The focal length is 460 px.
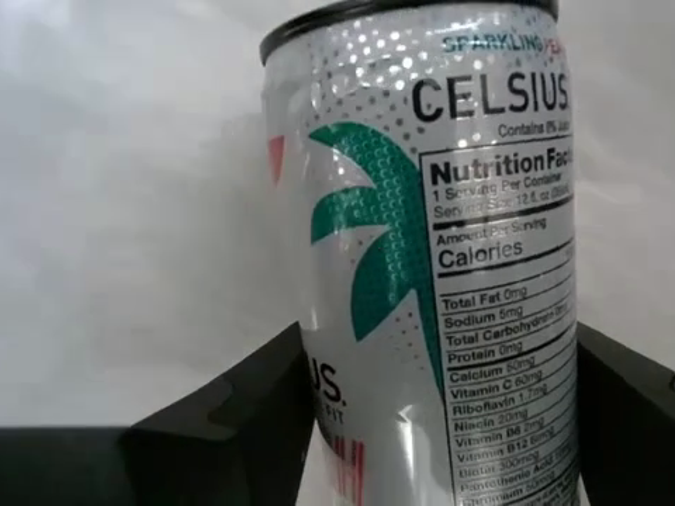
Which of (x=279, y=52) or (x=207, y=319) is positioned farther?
(x=207, y=319)

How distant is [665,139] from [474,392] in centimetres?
11.9

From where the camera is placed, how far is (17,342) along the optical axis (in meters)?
0.116

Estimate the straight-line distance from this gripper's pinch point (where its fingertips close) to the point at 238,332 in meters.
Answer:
0.049

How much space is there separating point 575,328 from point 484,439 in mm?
26

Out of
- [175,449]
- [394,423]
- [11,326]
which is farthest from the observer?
[11,326]

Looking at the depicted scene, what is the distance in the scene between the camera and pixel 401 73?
5.9 centimetres

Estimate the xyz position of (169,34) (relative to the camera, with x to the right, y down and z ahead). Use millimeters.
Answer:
(-38, -50, 108)

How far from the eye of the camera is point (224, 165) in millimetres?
115

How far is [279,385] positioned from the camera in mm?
73

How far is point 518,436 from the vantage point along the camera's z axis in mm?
67

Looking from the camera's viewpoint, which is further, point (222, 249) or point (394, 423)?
point (222, 249)

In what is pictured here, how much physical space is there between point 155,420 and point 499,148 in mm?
59

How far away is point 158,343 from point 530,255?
0.096 metres

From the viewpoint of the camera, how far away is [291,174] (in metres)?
0.069

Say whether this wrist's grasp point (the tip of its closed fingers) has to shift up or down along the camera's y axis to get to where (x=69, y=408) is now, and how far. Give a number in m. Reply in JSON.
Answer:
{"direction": "down", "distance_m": 0.019}

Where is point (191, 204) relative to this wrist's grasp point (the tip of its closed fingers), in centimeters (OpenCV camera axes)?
(-5.6, -3.2, 0.8)

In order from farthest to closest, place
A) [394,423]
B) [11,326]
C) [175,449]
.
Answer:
1. [11,326]
2. [394,423]
3. [175,449]

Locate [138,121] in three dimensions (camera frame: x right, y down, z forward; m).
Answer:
(-0.046, -0.031, 0.111)

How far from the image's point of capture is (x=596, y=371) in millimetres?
72

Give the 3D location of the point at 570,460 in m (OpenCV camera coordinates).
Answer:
(0.041, 0.036, 0.075)

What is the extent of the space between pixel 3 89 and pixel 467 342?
11.2 cm

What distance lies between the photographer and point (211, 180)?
0.378 ft

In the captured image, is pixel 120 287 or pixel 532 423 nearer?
pixel 532 423

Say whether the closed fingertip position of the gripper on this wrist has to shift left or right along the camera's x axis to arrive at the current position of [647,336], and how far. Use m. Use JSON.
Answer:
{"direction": "right", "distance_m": 0.084}

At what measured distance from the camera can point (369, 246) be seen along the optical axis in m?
0.063

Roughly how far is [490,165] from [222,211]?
75 millimetres
